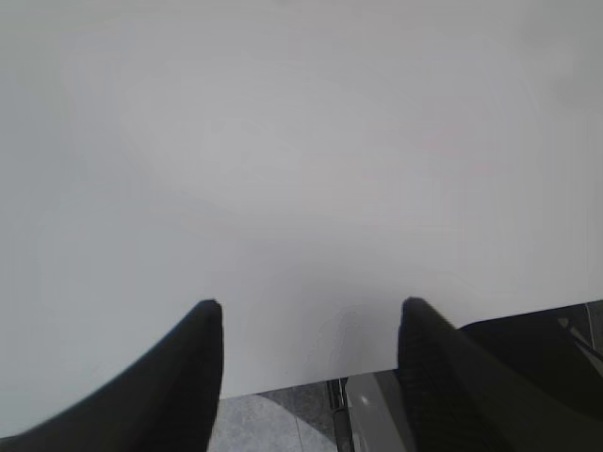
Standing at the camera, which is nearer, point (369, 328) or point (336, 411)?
point (369, 328)

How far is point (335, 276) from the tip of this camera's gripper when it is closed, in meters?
0.241

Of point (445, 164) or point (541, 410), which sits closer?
point (541, 410)

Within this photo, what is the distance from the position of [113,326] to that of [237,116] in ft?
0.617

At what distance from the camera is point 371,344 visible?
0.361 meters

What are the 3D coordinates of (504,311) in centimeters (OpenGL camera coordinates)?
(15.6, -7.7, -35.9)

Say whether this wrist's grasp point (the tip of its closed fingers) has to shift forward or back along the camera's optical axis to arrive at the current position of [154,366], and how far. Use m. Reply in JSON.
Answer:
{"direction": "back", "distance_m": 0.035}

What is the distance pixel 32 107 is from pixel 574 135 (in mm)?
414

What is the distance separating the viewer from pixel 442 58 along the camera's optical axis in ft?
1.165

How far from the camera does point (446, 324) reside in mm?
103

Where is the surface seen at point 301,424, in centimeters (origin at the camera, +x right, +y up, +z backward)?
(-0.1, -54.9, -120.1)

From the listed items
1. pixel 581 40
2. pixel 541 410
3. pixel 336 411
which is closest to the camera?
pixel 541 410

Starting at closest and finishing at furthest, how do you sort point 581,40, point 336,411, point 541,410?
1. point 541,410
2. point 581,40
3. point 336,411

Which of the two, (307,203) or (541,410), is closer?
(541,410)

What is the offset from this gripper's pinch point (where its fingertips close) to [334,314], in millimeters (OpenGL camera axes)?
(24, -49, -240)

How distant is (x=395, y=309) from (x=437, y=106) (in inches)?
6.26

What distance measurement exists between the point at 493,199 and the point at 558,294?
88 millimetres

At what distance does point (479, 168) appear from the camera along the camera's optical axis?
0.357m

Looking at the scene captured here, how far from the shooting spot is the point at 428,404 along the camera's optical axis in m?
0.097

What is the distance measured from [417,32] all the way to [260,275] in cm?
22.1

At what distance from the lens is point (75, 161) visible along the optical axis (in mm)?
360

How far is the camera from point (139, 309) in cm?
36.0

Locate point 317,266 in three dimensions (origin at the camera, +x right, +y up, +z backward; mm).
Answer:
(12, -44, -360)

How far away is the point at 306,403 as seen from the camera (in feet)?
3.938

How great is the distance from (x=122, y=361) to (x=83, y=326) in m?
0.040

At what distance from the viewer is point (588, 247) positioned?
35.7 cm

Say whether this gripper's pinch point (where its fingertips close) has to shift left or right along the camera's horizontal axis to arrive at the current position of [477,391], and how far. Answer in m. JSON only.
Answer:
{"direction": "right", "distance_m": 0.027}
